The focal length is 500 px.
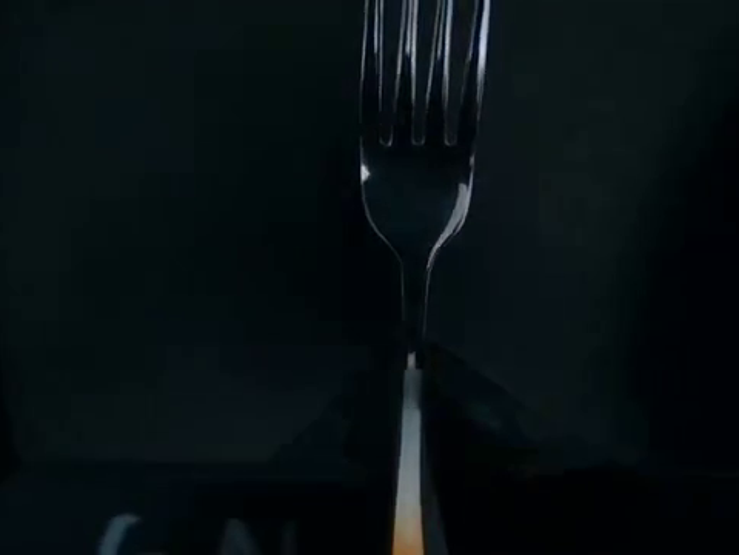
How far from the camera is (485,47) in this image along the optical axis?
9.6 cm

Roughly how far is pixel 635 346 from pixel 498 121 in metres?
0.067

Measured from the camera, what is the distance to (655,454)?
0.133 m

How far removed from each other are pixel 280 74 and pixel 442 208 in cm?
4.0

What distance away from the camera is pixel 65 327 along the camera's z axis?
0.102 metres

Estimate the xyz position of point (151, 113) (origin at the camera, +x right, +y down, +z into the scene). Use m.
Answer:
(-0.041, -0.031, 0.093)

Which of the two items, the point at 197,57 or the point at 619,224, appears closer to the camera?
the point at 197,57

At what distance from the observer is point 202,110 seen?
3.73 inches

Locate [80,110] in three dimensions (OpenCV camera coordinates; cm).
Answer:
(-5.3, -3.1, 9.1)

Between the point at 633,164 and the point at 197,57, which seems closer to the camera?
the point at 197,57

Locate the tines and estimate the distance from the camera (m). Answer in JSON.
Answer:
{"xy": [402, 80], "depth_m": 0.095}

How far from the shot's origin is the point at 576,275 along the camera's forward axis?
118 mm

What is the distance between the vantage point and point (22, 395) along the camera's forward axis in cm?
10.4

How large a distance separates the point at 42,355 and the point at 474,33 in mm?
108

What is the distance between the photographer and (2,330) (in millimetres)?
100

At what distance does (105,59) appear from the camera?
0.295ft

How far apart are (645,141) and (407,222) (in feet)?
0.197
